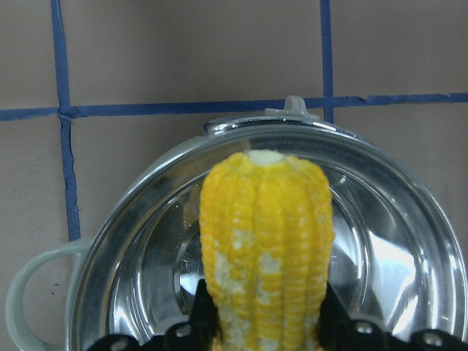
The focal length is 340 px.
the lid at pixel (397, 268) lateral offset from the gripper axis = right by 10.2 centimeters
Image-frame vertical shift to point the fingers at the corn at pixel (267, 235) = up
